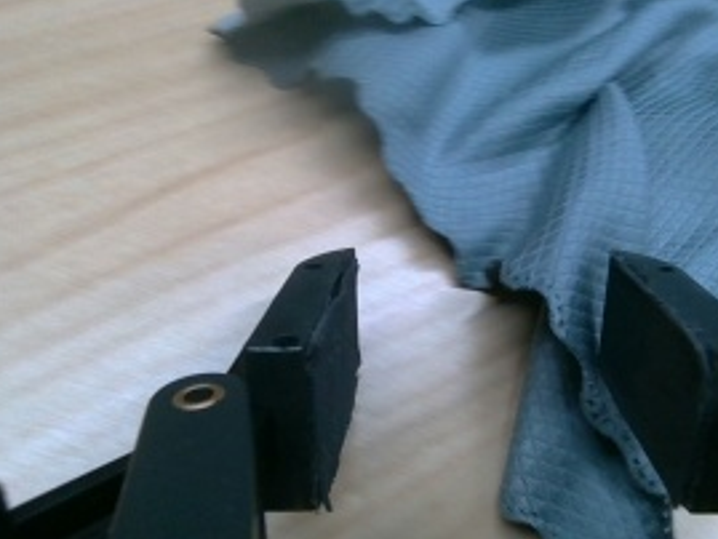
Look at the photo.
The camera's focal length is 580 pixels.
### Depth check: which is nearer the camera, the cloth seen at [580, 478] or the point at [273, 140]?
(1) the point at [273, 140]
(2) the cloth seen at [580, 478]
2

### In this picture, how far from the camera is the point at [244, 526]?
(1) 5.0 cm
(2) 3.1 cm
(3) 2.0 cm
1

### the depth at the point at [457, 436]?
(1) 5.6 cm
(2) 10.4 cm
2

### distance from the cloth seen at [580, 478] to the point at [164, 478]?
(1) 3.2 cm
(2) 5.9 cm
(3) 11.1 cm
2

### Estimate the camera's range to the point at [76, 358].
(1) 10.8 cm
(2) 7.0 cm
1

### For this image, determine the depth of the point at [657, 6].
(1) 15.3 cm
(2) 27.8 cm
1

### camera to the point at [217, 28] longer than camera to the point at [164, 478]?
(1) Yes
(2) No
1

